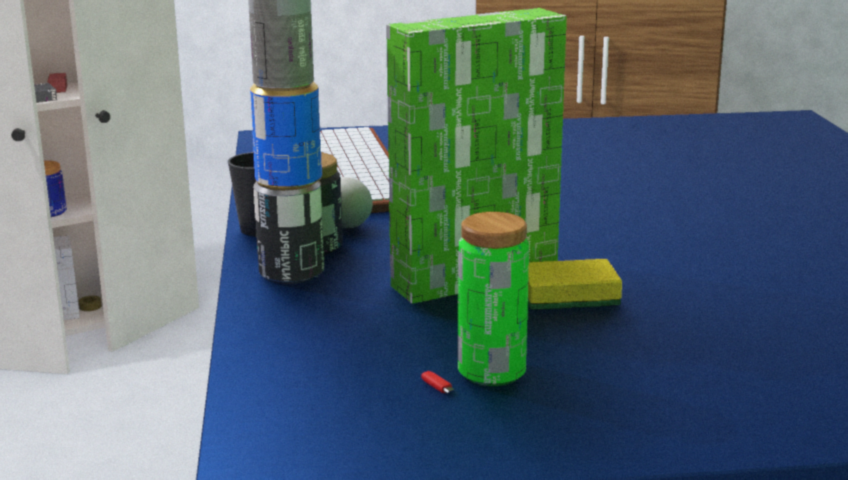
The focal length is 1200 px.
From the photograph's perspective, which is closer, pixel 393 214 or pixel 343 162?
pixel 393 214

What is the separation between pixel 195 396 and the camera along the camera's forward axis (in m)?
2.528

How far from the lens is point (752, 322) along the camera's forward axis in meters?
1.241

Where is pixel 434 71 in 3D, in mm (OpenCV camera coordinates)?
(11, -170, 1211)

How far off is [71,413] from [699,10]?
1.714 m

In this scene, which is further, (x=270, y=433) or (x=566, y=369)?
(x=566, y=369)

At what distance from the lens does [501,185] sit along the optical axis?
50.93 inches

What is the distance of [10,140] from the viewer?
8.009ft

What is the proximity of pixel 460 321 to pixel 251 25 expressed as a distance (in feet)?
1.302

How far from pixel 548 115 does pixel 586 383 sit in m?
0.320

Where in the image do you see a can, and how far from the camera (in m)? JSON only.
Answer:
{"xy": [289, 233], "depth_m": 1.317}

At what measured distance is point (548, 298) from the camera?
4.166ft

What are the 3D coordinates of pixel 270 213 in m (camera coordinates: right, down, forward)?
(-0.168, -0.029, 1.312)

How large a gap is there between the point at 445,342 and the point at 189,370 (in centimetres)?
154.7

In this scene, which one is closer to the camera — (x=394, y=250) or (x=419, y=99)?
(x=419, y=99)

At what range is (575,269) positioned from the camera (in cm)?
130.1

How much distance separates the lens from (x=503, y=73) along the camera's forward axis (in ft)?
4.099

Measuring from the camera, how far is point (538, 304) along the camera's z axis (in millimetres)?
1272
